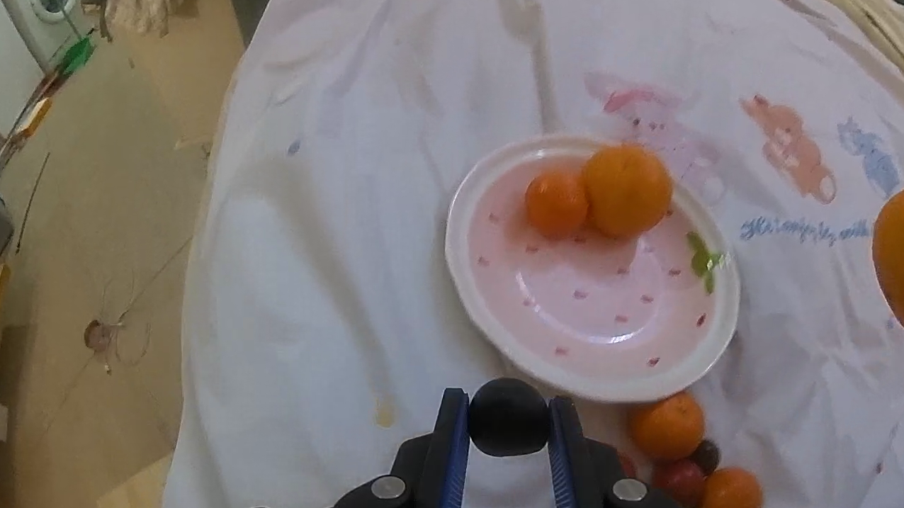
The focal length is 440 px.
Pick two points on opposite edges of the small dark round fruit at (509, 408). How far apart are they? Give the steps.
Physical size: about 2.2 cm
Opposite edges: (509, 377), (509, 455)
Size in pixels = 455 - 377 = 78 px
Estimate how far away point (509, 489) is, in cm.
21.3
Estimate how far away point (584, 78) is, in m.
0.365
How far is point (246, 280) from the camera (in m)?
0.233
